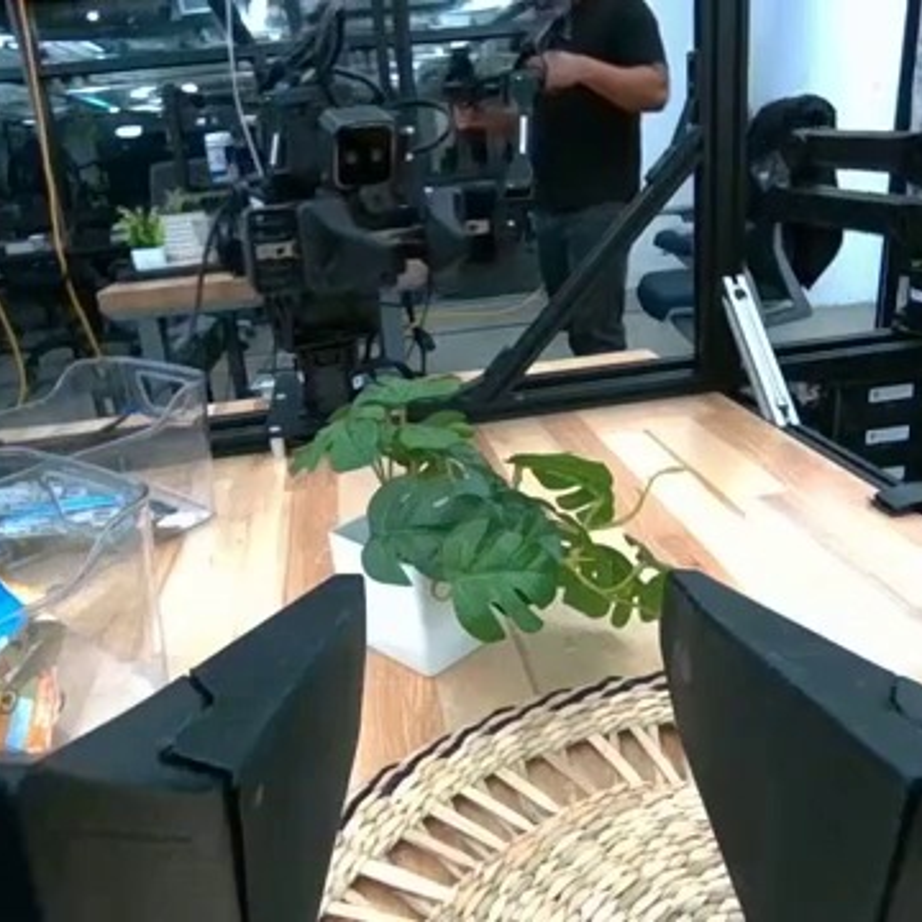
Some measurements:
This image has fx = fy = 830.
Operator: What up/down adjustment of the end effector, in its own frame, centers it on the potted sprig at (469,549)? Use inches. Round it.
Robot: Go 3 inches down.
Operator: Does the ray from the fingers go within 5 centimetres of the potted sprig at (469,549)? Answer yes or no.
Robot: No
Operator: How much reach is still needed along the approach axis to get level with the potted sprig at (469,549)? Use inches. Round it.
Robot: 8 inches ahead.
